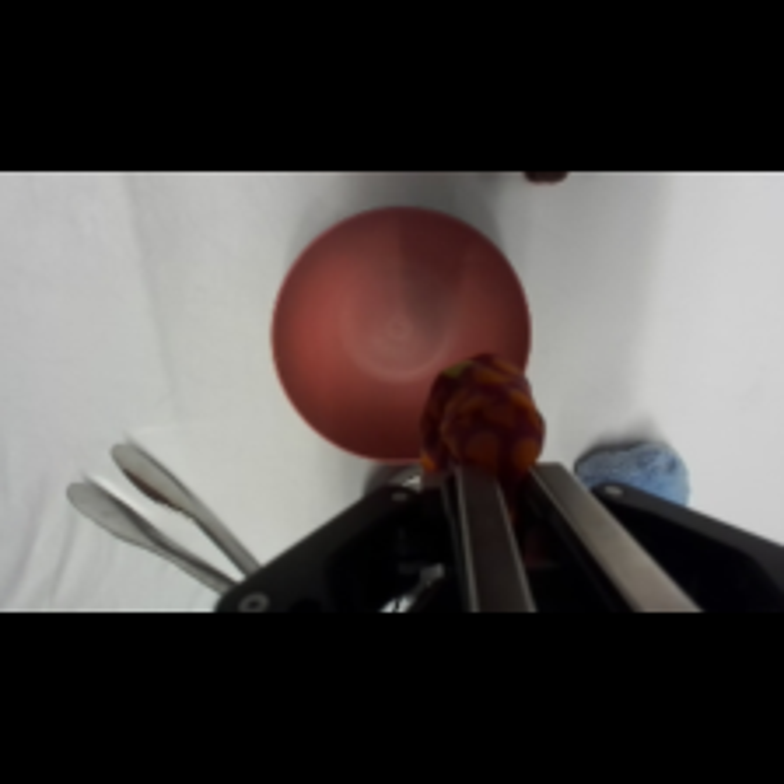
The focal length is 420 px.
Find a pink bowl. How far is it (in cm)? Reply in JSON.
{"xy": [383, 302], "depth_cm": 32.8}
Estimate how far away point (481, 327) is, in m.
0.321
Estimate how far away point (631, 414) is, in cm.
36.2
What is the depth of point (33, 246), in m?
0.316
